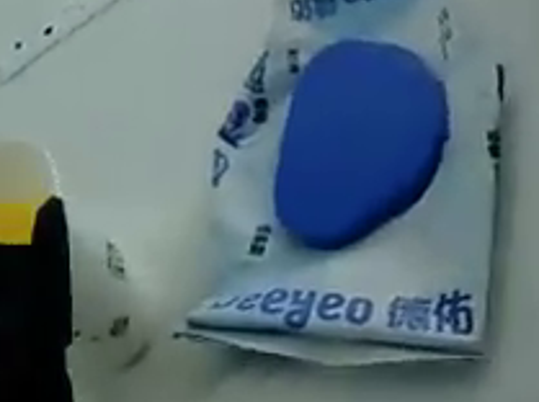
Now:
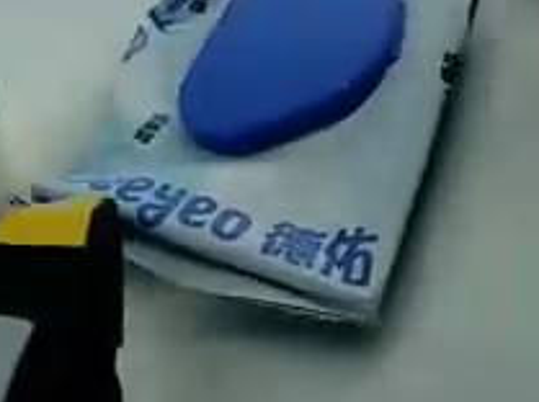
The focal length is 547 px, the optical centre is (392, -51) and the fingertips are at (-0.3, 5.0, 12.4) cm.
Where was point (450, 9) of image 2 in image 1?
[481, 87]
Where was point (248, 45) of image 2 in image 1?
[320, 145]
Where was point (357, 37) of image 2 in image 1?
[411, 123]
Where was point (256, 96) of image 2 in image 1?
[345, 193]
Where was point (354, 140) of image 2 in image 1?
[432, 215]
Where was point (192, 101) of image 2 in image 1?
[288, 208]
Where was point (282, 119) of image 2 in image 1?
[374, 209]
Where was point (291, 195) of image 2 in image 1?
[395, 273]
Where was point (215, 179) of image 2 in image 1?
[333, 274]
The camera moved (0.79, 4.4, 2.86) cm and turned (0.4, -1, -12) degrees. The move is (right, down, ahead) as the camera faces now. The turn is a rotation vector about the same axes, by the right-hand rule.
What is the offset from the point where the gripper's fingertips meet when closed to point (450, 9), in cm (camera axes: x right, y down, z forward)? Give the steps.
In image 1: (481, 87)
Lens distortion: small
With the camera's turn undone = (481, 87) rotated by (-0.4, 1, 12) degrees = (460, 108)
Parallax in y = 108 − 9 = 99 px
Pixels from centre = 108 − (-51) = 159 px
Depth = (focal length × move down − pixels from centre × move ahead) / parallax = (547 × 4.4 − 159 × 2.86) / 99 = (2406.8 − 454.74) / 99 = 1952.06 / 99 = 19.7 cm
Right of the camera = (x − centre x) × depth / focal length = (450 − 392) × 19.7 / 547 = 2.1 cm
Down from the camera = (y − centre y) × depth / focal length = (9 − (-51)) × 19.7 / 547 = 2.2 cm
From the fingertips = (right, down, depth) − fingertips = (2.1, 2.2, 19.7) − (-0.3, 5.0, 12.4) = (2.4, -2.8, 7.3) cm
Between the fingers? no
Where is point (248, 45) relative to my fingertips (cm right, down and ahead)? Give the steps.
In image 1: (320, 145)
Lens distortion: too large to triangulate
Depth ≈ 18.8 cm
Right of the camera ≈ -5.1 cm
Down from the camera ≈ 3.4 cm
From the fingertips = (right, down, depth) − fingertips = (-5.1, 3.4, 18.8) − (-0.3, 5.0, 12.4) = (-4.8, -1.6, 6.4) cm
Between the fingers? no
